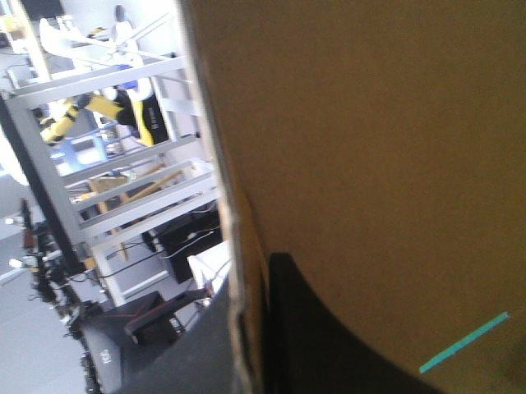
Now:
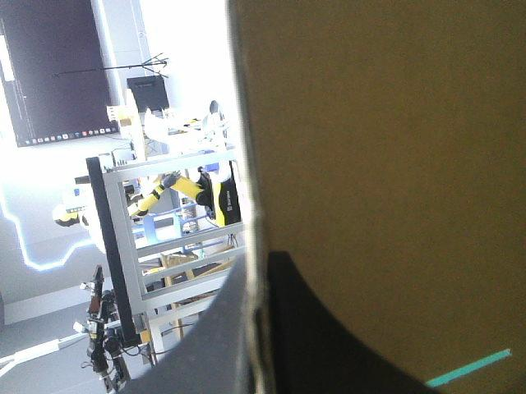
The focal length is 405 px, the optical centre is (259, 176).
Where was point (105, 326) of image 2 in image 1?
[44, 258]
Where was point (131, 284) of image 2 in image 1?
[65, 215]
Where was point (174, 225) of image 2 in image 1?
[96, 147]
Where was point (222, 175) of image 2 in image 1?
[143, 93]
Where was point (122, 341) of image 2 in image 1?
[67, 271]
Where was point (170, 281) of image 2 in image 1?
[105, 206]
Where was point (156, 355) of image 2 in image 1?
[105, 277]
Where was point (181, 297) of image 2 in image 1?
[120, 222]
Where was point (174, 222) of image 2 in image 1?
[95, 143]
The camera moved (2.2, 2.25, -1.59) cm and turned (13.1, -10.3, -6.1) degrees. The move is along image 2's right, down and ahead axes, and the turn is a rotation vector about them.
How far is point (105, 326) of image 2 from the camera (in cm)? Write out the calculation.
In image 1: (44, 258)
Lens distortion: small
Corrected for the turn = (44, 258) rotated by (-13.1, 10.3, 6.1) degrees = (107, 330)
Shift in y = 330 - 326 = 4 px, too small to triangulate
Estimated depth ≈ 185.5 cm
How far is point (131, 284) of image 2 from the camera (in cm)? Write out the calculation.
In image 1: (65, 215)
Lens distortion: small
Corrected for the turn = (65, 215) rotated by (-13.1, 10.3, 6.1) degrees = (135, 289)
Shift in y = 289 - 284 = 5 px, too small to triangulate
Estimated depth ≈ 165.9 cm
